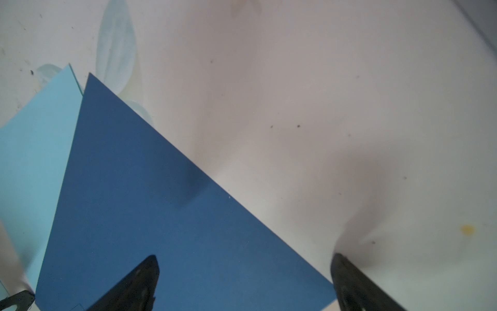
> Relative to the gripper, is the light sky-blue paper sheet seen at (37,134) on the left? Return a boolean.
true
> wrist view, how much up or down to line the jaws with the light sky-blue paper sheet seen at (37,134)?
up 3.7 centimeters
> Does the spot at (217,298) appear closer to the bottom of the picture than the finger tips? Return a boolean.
true
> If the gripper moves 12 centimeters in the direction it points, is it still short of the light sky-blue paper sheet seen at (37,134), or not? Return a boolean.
false
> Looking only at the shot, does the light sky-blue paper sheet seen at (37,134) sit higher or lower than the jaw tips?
higher
